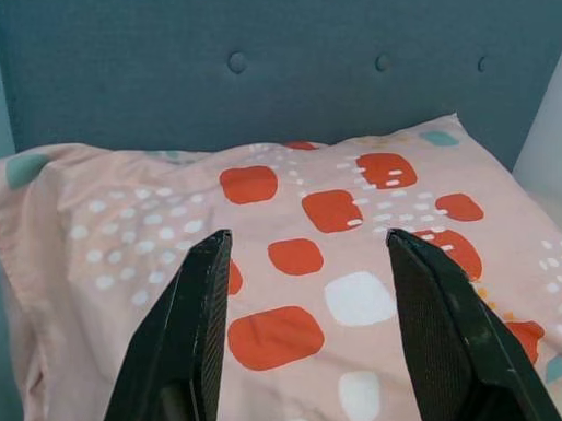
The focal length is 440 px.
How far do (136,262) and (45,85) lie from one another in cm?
19.4

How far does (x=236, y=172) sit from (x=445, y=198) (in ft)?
0.764

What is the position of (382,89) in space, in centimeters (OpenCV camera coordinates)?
(14.6, -17.5, 63.7)

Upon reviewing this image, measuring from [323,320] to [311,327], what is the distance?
0.012 metres

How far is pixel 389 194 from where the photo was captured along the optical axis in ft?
1.565

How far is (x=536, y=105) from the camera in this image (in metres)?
0.862

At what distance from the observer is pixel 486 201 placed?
51.7 centimetres

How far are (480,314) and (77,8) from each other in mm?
437

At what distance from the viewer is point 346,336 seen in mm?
370

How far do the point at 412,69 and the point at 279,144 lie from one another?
0.860ft

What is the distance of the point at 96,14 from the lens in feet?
1.326

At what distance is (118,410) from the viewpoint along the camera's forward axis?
64 millimetres

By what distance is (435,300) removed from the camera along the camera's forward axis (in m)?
0.083

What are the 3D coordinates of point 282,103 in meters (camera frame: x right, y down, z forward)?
(0.002, -0.136, 0.558)

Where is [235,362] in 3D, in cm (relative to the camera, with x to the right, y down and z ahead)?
(-3.5, 11.6, 34.2)

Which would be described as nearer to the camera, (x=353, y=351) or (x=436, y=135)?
(x=353, y=351)

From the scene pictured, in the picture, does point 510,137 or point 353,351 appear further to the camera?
point 510,137

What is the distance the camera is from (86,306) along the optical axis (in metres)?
0.369

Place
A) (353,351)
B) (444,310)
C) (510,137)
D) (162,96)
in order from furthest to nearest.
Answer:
(510,137)
(162,96)
(353,351)
(444,310)

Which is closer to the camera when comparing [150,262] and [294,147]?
[150,262]

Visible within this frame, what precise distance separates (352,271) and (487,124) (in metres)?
0.557

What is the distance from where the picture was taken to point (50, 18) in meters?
0.387

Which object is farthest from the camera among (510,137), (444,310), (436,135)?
(510,137)
